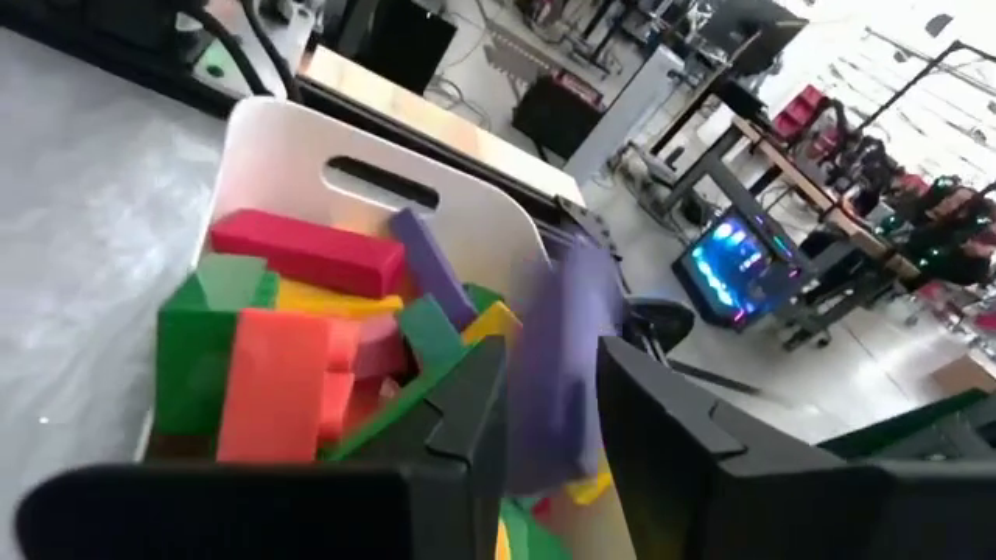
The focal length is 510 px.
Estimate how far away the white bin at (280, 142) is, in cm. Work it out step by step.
Physical span ≈ 14.0 cm
Opposite edges: (223, 156), (543, 247)
Span in the image = √((543 − 223)² + (247 − 156)²) = 333 px
Distance = focal length × physical span ÷ span in the image = 510 × 14.0 ÷ 333 = 21.4 cm
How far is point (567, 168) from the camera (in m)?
2.785
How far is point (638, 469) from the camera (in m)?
0.082
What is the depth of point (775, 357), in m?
3.039
